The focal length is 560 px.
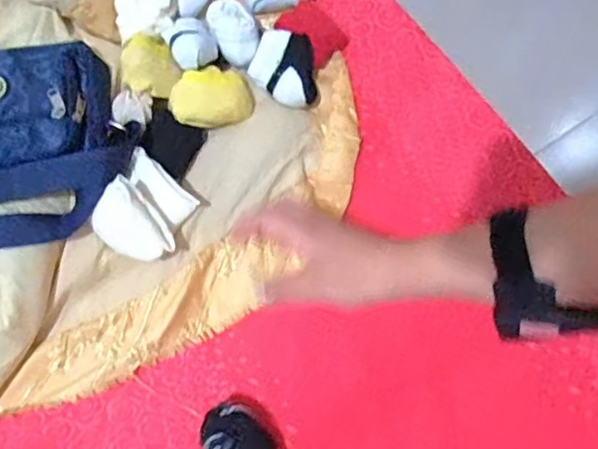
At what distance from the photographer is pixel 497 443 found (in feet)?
1.765

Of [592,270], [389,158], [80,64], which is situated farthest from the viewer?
[389,158]

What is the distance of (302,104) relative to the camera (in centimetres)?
56.7

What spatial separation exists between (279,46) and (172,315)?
0.289 metres

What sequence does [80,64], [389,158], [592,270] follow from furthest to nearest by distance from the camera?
[389,158], [80,64], [592,270]

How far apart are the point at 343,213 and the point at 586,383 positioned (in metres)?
0.270

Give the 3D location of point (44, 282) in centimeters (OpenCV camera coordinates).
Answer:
(-23.0, 5.2, 49.1)

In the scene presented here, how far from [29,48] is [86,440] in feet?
1.250

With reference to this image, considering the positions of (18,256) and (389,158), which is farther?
(389,158)

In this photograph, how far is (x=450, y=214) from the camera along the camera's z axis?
0.570m

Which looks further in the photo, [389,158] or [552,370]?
[389,158]

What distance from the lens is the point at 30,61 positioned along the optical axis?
520 mm

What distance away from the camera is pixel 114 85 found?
1.789 feet

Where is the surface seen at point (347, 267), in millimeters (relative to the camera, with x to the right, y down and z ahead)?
(34, 31, 406)

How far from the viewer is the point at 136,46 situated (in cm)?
53.9

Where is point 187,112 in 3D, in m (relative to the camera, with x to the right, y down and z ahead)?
(-0.111, -0.111, 0.540)

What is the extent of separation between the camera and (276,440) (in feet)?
1.612

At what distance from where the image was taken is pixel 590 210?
342mm

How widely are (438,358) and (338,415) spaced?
110 mm

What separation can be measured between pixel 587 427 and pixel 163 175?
1.479ft

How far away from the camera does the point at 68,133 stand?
1.576 feet

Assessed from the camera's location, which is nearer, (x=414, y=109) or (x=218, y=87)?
(x=218, y=87)

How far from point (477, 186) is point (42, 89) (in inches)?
17.22
